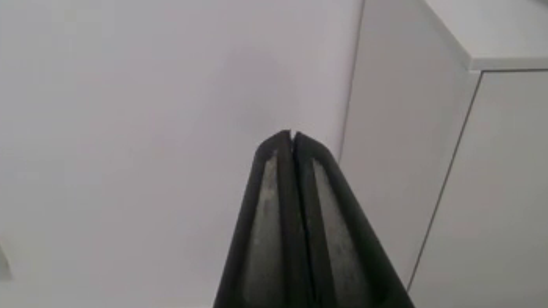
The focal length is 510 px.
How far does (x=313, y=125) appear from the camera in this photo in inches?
31.35

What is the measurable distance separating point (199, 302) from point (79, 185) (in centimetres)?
39.2

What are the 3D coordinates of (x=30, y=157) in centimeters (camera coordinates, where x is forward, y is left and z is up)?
(78.2, 38.1, -0.5)

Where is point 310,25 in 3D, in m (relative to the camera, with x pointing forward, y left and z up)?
(0.693, -0.048, 0.171)

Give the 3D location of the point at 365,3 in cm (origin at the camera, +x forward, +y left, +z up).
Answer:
(66.2, -11.5, 19.0)

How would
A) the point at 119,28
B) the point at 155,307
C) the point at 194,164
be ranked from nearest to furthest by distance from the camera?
the point at 119,28, the point at 194,164, the point at 155,307

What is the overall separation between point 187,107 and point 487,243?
1.464 feet

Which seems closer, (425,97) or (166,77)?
(425,97)

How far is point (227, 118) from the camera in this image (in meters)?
0.774

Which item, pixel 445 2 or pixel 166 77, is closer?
pixel 445 2

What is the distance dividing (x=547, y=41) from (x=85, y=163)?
0.655 metres

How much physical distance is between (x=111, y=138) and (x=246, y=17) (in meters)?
0.281

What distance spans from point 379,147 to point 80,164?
47.2 centimetres

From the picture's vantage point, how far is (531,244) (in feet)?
1.738

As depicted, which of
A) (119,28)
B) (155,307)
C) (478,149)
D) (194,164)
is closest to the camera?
(478,149)

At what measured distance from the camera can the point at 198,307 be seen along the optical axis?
3.539ft

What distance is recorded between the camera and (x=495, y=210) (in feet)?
1.587

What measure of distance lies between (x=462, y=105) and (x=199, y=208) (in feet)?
1.869

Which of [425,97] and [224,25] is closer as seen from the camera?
[425,97]

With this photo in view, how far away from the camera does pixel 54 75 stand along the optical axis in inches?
27.53

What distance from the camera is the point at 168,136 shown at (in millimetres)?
785

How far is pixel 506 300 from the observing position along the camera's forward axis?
0.600 meters

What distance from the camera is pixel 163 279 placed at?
1.010 meters
